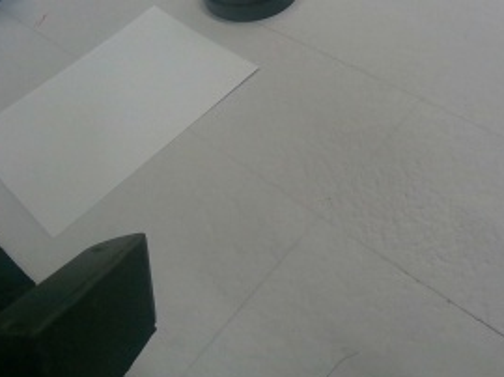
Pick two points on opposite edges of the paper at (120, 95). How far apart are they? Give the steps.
Actual size ≈ 14.6 cm
Edges: (9, 188), (196, 33)
Size in the image = √((196 − 9)² + (188 − 33)²) = 243 px
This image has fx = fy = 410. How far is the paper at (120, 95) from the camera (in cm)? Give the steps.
Distance from the camera = focal length × actual size / size in the image = 410 × 14.6 / 243 = 24.6 cm
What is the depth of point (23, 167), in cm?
22.6
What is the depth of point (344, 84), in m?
0.234
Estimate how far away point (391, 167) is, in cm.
20.5
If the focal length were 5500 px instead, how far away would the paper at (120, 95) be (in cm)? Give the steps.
Distance from the camera = focal length × actual size / size in the image = 5500 × 14.6 / 243 = 330.5 cm
